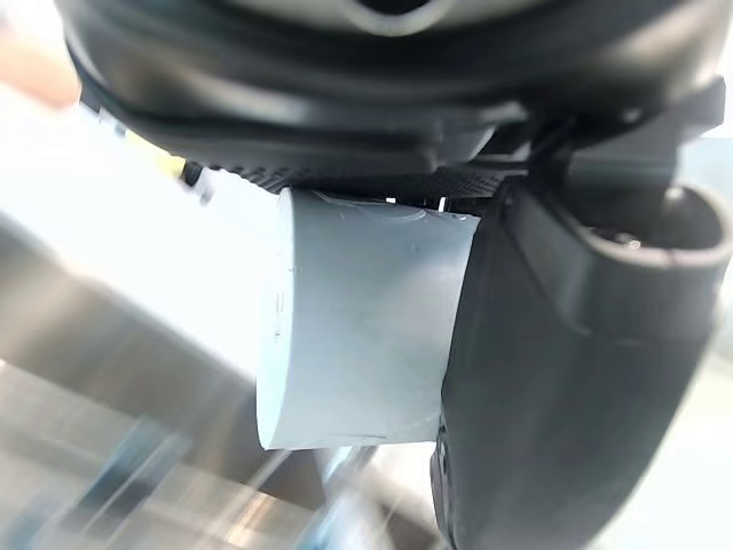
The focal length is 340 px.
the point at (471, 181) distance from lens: 6.8 cm
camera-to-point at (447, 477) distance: 7.0 cm
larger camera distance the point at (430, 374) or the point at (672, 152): the point at (430, 374)
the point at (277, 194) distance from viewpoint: 9.1 cm
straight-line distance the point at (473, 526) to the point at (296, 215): 7.2 cm
